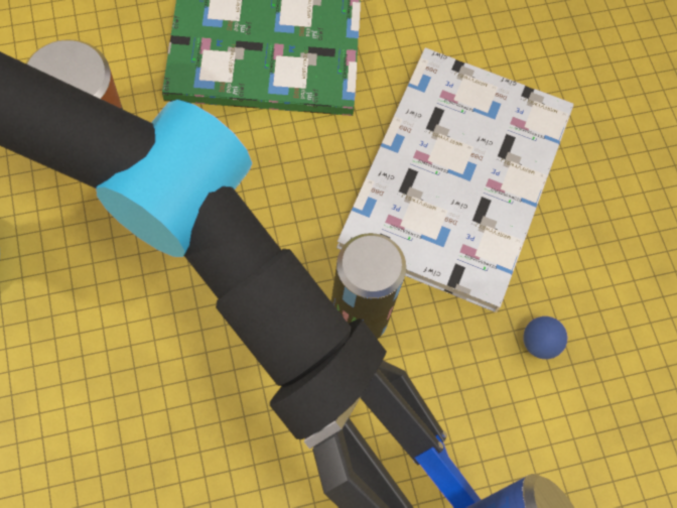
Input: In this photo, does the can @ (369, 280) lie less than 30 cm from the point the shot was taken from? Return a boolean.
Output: false
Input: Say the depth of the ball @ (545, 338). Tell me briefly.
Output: The depth of the ball @ (545, 338) is 76.5 cm.
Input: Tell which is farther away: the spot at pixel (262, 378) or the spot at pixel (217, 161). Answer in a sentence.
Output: Between the spot at pixel (262, 378) and the spot at pixel (217, 161), the object deeper in the scene is the spot at pixel (262, 378).
